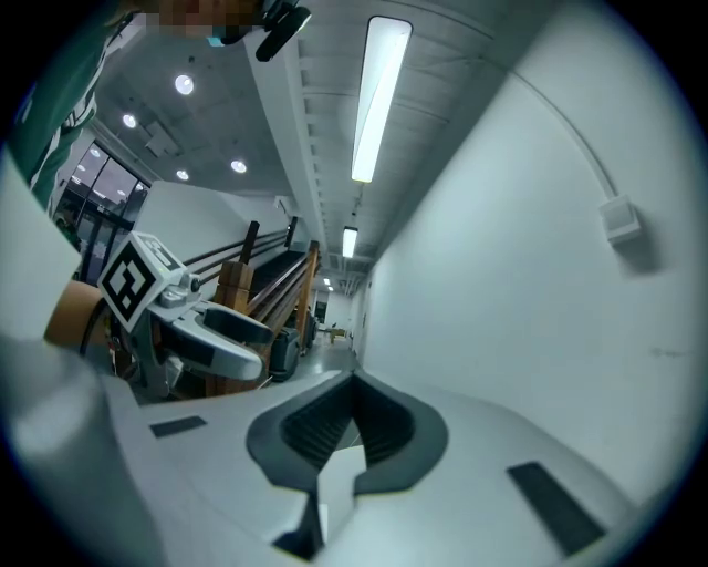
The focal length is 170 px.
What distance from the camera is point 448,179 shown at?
93.6 centimetres

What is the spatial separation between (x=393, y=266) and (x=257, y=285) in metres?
2.63

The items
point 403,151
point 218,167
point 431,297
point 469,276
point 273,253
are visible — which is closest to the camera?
point 469,276

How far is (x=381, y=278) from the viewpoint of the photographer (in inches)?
110.37

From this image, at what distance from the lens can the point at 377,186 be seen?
5.981 ft

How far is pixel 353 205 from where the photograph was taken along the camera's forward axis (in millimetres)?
2272

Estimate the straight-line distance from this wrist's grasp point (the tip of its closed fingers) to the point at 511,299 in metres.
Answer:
0.64

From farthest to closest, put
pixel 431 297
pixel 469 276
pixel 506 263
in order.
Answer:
pixel 431 297, pixel 469 276, pixel 506 263

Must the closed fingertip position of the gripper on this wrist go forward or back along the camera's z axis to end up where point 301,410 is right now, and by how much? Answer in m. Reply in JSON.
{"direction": "back", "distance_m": 0.047}

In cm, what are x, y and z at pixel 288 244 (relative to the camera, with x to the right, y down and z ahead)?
(-202.4, -127.9, 472.2)

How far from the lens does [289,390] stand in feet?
0.24

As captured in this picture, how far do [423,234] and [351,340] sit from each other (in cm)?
387.4

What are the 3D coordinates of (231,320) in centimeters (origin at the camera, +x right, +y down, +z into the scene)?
(-15.8, 4.3, 18.2)

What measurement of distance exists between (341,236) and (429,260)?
2460 millimetres

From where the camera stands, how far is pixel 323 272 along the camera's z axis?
4339mm

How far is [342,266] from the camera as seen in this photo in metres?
4.18

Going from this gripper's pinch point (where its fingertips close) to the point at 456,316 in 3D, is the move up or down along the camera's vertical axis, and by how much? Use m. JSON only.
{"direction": "down", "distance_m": 0.094}

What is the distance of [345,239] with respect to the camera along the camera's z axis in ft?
8.76

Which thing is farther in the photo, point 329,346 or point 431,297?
point 329,346

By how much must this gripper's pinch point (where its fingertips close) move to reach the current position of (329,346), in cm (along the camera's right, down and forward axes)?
(-73.8, 160.2, 439.0)

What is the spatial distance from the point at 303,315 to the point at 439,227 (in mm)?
2604

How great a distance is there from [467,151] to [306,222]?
7.580ft

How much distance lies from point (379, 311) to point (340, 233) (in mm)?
1721

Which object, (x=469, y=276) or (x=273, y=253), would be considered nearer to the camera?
(x=469, y=276)

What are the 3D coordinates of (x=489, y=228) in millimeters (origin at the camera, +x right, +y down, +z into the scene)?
(574, -250, 584)

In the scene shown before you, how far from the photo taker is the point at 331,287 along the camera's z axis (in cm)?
455.8
